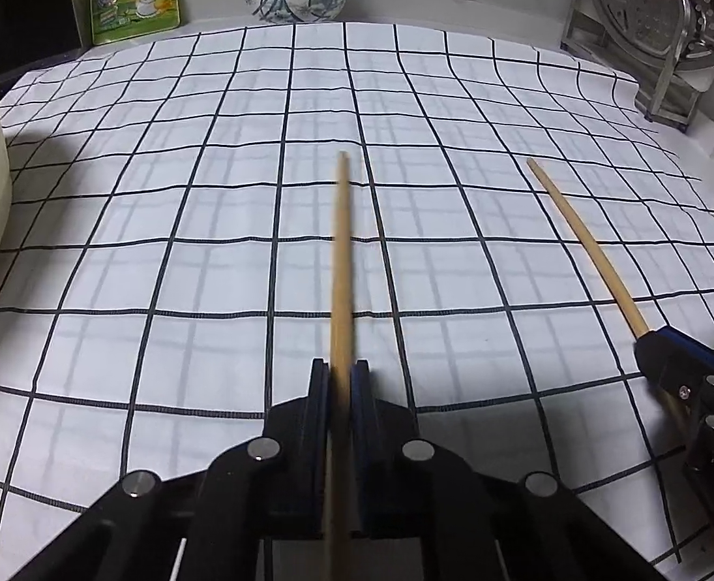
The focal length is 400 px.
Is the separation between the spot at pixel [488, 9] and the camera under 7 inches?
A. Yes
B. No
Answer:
B. No
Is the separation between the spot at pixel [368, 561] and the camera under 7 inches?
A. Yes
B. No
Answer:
A. Yes
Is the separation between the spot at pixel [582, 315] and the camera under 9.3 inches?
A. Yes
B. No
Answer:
A. Yes
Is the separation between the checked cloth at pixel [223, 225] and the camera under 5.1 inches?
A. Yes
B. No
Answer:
B. No
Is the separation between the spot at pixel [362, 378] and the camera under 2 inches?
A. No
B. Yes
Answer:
A. No
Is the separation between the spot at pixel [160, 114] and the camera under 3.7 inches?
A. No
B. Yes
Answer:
A. No
